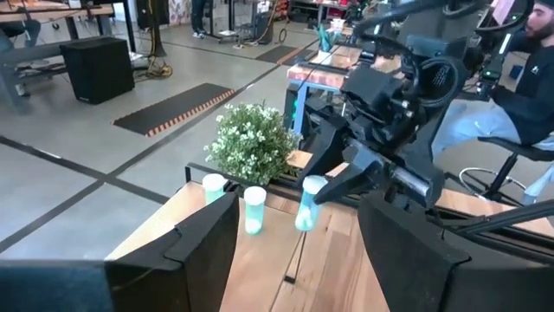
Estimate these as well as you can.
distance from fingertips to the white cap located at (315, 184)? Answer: 18.2 cm
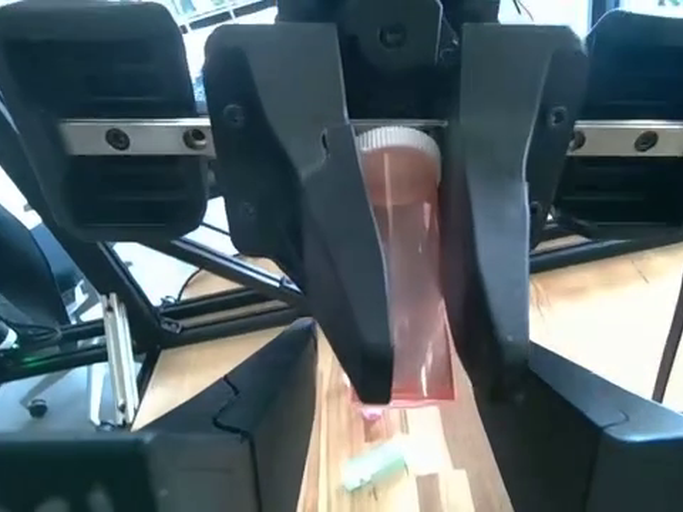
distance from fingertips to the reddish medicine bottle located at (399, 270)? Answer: 1.7 cm
